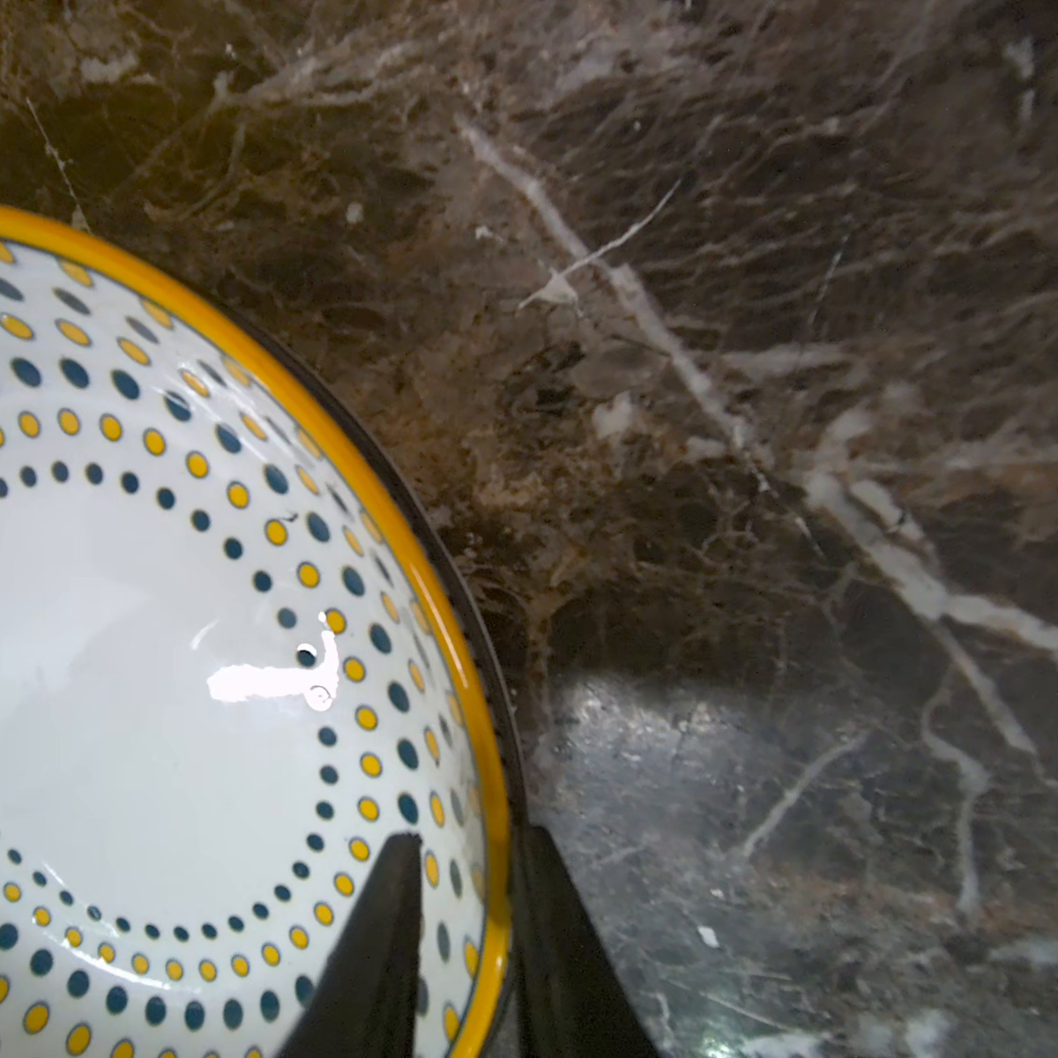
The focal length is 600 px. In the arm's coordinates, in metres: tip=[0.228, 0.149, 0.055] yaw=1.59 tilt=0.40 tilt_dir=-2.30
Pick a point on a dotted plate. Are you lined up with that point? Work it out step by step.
Dotted plate: pixel (59, 689)
Spot straight below the gripper: (470, 838)
Error right in the image ~ -0.111 m
Error up in the image ~ 0.002 m
Image right, in the arm's axes = (cos(yaw), sin(yaw)) = (cos(1.59), sin(1.59)) = (-0.019, 1.000)
Image up, in the arm's axes = (-sin(yaw), cos(yaw)) = (-1.000, -0.019)
Move = error right * image right + error up * image up = -0.111 * (-0.019, 1.000) + 0.002 * (-1.000, -0.019) = (0.000, -0.111) m
Goal = tip + move = (0.228, 0.149) + (0.000, -0.111) = (0.228, 0.038) m
Distance to move = sqrt(0.000**2 + (-0.111)**2) = 0.111 m
Lined up (within 0.02 m)? 0.111 >= 0.02, so no
